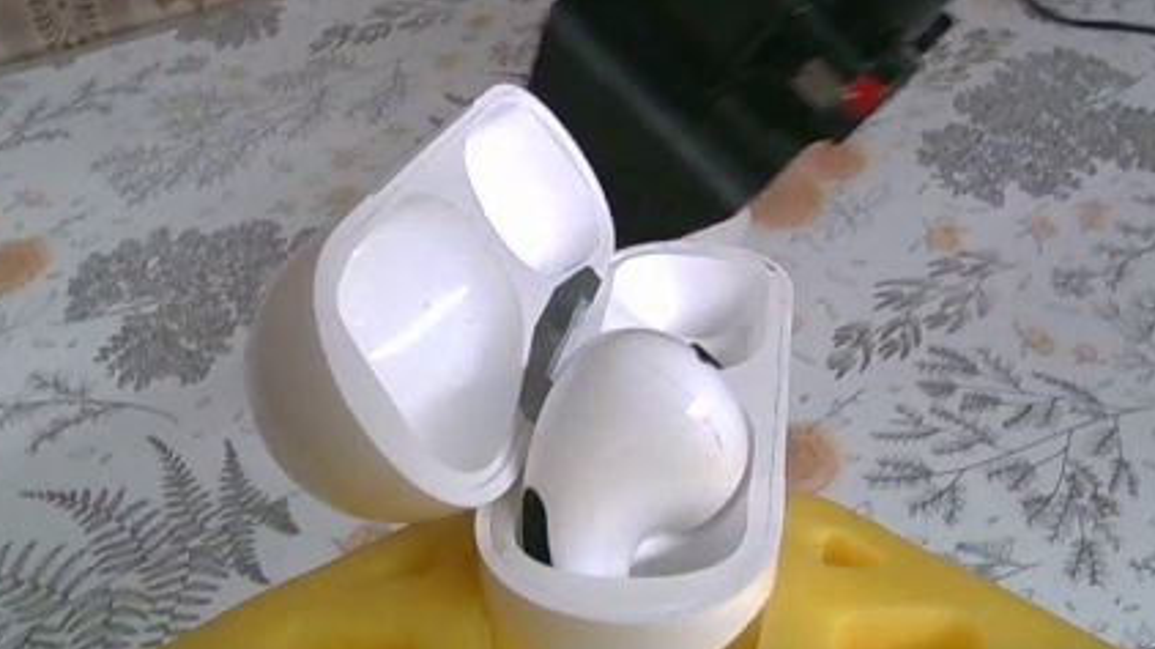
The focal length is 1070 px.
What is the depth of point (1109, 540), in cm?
36.4
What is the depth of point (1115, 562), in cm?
35.8
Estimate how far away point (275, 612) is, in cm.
7.0
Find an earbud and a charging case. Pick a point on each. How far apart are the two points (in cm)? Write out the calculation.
Earbud: at (639, 439), depth ≈ 6.8 cm
Charging case: at (390, 343), depth ≈ 7.2 cm
Gap across the image ≈ 1.8 cm
Depth gap = 7.2 − 6.8 = 0.4 cm
Distance = √(gap across the image² + depth gap²) = √(1.8² + 0.4²) = 1.8 cm
